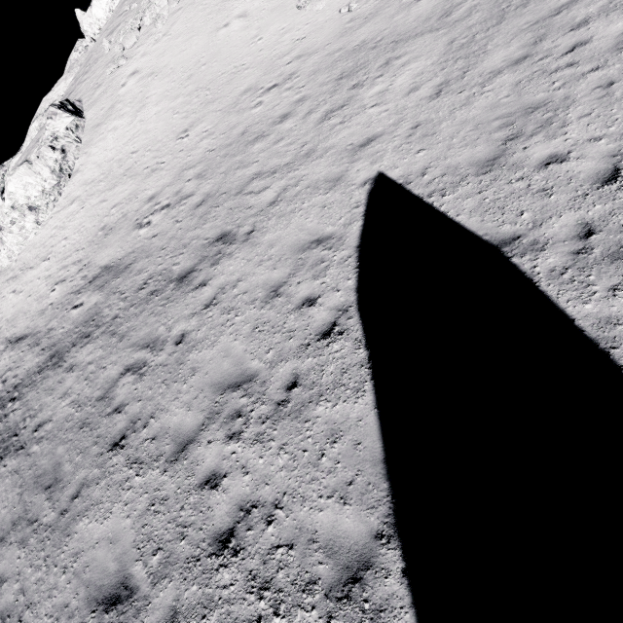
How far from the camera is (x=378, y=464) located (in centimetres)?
477

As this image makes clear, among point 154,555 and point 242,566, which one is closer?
point 242,566

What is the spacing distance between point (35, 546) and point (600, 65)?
16.6 meters

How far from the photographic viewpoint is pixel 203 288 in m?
9.60

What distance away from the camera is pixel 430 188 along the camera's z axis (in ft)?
24.8

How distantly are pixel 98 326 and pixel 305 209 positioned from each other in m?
8.64

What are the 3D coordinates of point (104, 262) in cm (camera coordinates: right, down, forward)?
(-947, -225, 1426)

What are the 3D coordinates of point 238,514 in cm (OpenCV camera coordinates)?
(-123, 344, 528)

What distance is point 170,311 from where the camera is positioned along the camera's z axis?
31.9 ft

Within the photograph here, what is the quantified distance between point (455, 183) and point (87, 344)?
12.7m

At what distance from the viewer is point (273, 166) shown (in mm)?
11703

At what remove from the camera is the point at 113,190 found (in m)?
17.8

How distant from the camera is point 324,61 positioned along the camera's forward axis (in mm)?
13766

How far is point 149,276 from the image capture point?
11.6 m

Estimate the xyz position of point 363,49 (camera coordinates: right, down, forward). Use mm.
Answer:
(2156, -10863, 12898)

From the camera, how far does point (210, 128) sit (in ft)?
51.4

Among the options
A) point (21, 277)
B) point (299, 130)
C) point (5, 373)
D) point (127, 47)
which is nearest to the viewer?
point (299, 130)

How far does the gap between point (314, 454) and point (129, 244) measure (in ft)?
42.8

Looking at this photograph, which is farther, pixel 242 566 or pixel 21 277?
pixel 21 277

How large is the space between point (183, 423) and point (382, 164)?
852cm

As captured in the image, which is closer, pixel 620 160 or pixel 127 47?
pixel 620 160

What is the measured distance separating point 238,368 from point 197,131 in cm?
1449

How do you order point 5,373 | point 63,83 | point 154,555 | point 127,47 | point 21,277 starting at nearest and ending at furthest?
point 154,555 < point 5,373 < point 21,277 < point 127,47 < point 63,83
